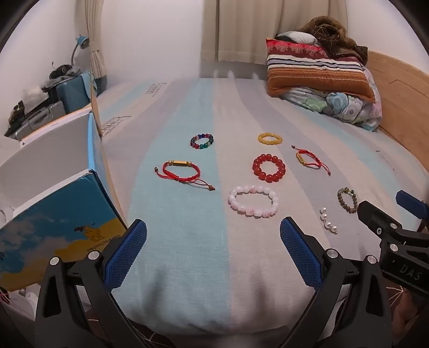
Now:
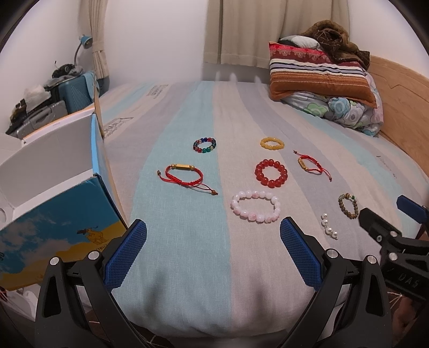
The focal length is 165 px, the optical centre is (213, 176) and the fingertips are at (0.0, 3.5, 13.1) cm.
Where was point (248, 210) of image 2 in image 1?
[246, 205]
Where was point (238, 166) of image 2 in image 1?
[235, 161]
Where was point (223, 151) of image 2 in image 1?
[221, 147]
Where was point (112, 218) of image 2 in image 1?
[109, 215]
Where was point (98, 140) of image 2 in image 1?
[95, 139]
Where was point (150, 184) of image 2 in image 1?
[147, 181]
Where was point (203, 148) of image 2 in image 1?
[201, 145]
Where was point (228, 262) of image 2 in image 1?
[226, 258]
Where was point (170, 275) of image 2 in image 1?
[168, 273]
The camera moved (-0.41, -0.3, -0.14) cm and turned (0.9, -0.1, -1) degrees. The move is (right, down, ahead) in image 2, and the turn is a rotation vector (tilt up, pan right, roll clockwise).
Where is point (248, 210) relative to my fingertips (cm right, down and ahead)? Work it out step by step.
Match in image 1: (246, 205)
Lens distortion: small
Without the rotation = (246, 205) rotated by (-0.9, 0.1, 1) degrees = (246, 208)
Disparity in x = 246 − 248 = -2 px, too small to triangulate
Depth by eye ≈ 23.6 cm
Right of the camera ≈ 5.3 cm
Down from the camera ≈ 5.1 cm
From the fingertips = (right, down, depth) − fingertips = (5.3, 5.1, 23.6) − (0.0, 3.5, 13.1) = (5.3, 1.6, 10.5) cm
Is that point where the fingertips would close? no
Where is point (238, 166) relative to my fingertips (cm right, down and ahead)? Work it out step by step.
Match in image 1: (235, 161)
Lens distortion: small
Without the rotation = (235, 161) rotated by (-0.9, 0.1, 1) degrees = (236, 164)
Disparity in x = 236 − 238 = -2 px, too small to triangulate
Depth by eye ≈ 32.2 cm
Right of the camera = (x − centre x) × depth ÷ focal length = (238 − 213) × 32.2 ÷ 165 = 4.9 cm
Down from the camera = (y − centre y) × depth ÷ focal length = (166 − 176) × 32.2 ÷ 165 = -2.0 cm
From the fingertips = (right, down, depth) − fingertips = (4.9, -2.0, 32.2) − (0.0, 3.5, 13.1) = (4.9, -5.5, 19.1) cm
Is that point where the fingertips would close? no
